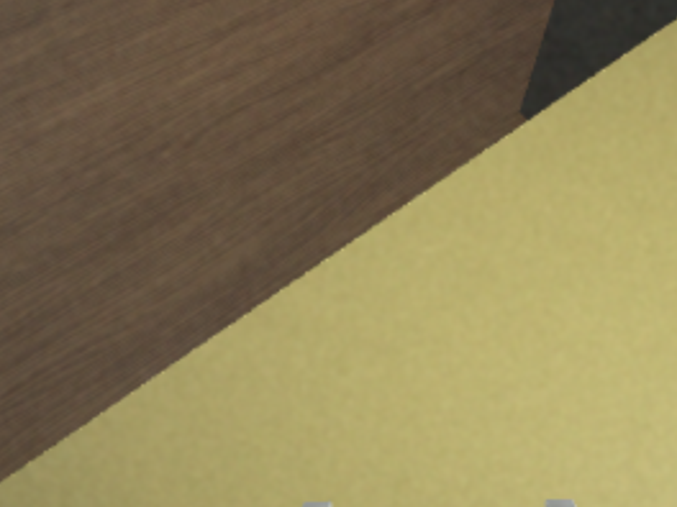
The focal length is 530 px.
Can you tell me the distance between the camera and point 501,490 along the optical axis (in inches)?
15.73

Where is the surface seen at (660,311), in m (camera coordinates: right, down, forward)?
(0.300, 0.055, 0.444)

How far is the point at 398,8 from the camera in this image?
1.587 m

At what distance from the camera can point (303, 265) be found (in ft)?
4.138

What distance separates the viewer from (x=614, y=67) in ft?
1.868

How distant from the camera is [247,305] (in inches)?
48.54

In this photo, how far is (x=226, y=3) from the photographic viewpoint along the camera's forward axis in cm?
164.1

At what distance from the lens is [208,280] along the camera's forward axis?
1.269m

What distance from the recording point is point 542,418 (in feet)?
1.372

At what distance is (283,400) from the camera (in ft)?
1.482

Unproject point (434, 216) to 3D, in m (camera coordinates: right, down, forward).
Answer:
(0.096, -0.035, 0.511)

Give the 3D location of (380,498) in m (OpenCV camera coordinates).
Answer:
(0.035, 0.193, 0.410)
